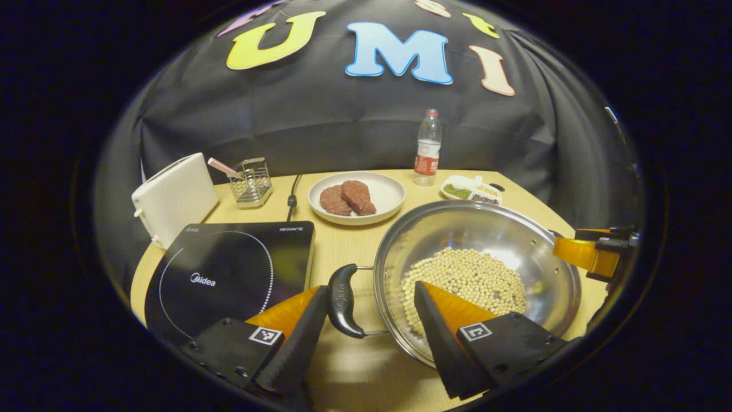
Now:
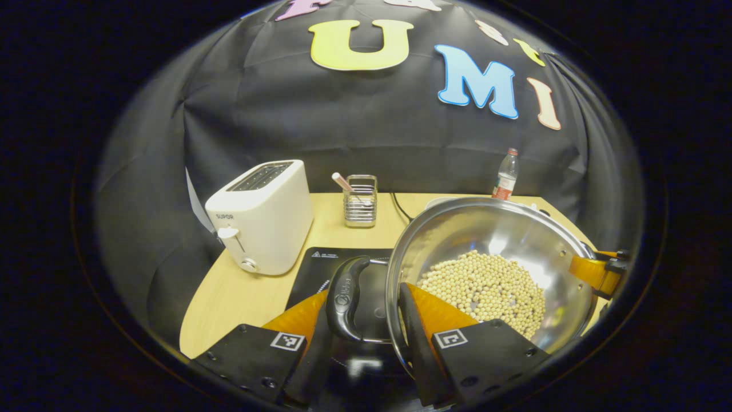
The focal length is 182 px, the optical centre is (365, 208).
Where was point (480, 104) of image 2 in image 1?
[399, 72]
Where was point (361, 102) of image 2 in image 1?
[263, 91]
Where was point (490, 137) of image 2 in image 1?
[414, 105]
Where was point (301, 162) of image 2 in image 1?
[199, 155]
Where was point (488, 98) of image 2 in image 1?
[409, 65]
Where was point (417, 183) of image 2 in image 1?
[329, 164]
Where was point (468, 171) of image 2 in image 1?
[389, 145]
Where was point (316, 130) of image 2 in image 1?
[228, 124]
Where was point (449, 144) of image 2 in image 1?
[359, 117]
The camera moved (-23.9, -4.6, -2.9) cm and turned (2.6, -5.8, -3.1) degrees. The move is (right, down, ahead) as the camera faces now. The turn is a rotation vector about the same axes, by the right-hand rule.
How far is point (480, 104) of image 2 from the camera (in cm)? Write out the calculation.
Same point in image 1: (399, 72)
Lens distortion: too large to triangulate
Depth by eye ≈ 44.9 cm
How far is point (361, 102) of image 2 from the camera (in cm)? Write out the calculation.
Same point in image 1: (263, 91)
Lens distortion: too large to triangulate
Depth by eye ≈ 46.0 cm
